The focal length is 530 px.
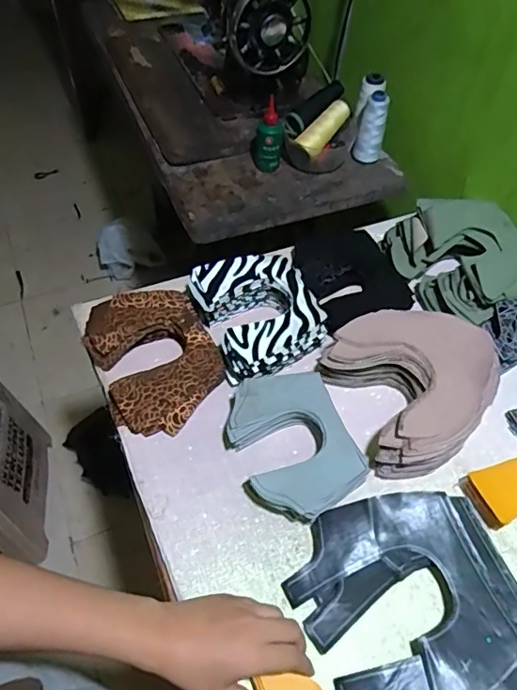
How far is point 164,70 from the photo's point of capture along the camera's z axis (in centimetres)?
95.0

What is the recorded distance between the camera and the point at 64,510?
4.041ft

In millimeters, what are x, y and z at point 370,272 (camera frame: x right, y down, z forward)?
(153, -99, 718)

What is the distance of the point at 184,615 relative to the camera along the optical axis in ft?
1.351

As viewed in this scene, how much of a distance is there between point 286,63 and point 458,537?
74.8 centimetres

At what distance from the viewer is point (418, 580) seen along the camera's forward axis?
506 mm

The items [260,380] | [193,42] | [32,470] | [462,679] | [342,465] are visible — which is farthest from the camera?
[32,470]

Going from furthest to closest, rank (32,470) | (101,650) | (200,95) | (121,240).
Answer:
(121,240), (32,470), (200,95), (101,650)

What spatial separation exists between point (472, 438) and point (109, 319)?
446 mm

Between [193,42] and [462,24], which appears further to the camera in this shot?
[193,42]

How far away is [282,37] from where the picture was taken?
823mm

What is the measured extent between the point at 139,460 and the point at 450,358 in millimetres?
361

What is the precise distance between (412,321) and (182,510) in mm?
333

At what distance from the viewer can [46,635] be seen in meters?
0.360

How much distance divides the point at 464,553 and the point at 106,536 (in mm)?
932

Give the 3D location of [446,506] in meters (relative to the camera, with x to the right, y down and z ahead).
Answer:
(0.183, 0.157, 0.511)

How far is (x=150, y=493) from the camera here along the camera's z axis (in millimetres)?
547

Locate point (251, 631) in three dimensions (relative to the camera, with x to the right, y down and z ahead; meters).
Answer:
(-0.005, 0.222, 0.409)

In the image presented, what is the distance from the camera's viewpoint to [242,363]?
0.590 metres

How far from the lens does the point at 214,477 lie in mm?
565

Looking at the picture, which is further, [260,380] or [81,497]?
[81,497]

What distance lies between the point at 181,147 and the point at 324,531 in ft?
2.108

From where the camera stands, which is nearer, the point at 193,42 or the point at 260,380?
the point at 260,380
